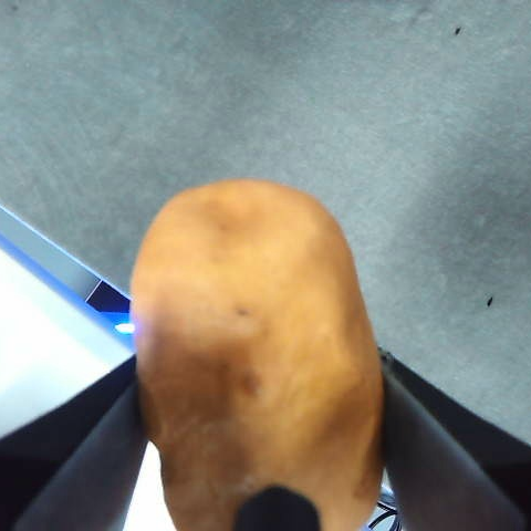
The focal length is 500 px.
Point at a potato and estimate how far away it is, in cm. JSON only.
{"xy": [252, 354], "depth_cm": 8.8}
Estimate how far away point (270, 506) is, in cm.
8.4
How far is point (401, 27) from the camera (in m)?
0.310
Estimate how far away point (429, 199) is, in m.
0.306
